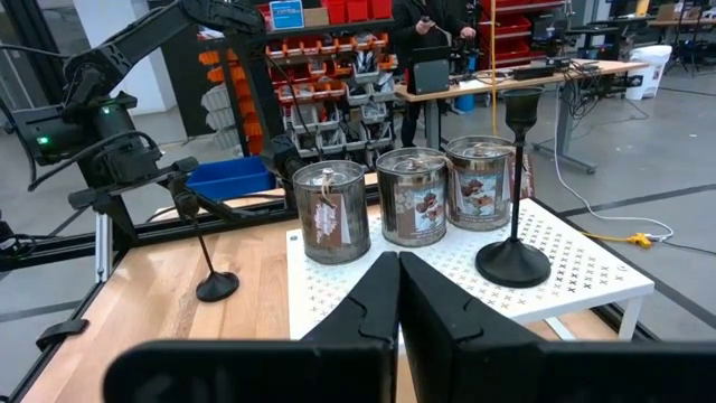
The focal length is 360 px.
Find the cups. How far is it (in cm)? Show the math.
Pixel: (411, 196)
Edges: (380, 197), (445, 197)
Span in pixels = 445 − 380 = 65 px
Physical span ≈ 7.0 cm
Distance = focal length × physical span ÷ span in pixels = 360 × 7.0 ÷ 65 = 38.8 cm
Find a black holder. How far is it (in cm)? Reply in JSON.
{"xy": [514, 258], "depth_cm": 34.0}
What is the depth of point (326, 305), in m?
0.34
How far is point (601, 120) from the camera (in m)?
3.91
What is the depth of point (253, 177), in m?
2.45
